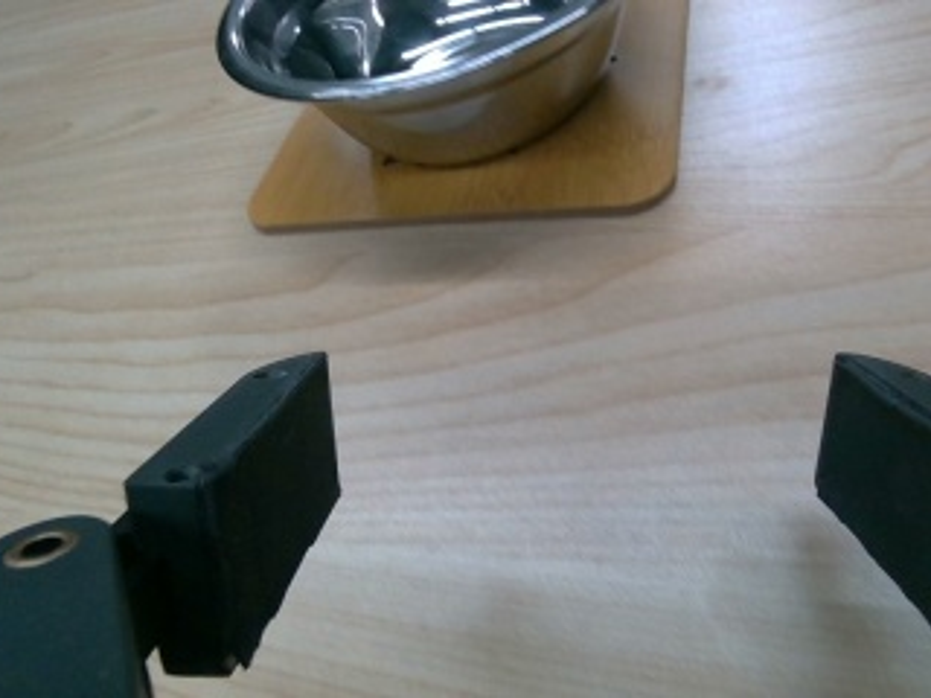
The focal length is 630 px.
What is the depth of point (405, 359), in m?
0.163
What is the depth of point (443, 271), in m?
0.177
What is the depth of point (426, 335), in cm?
16.6
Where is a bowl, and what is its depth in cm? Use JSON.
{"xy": [446, 79], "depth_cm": 14.1}
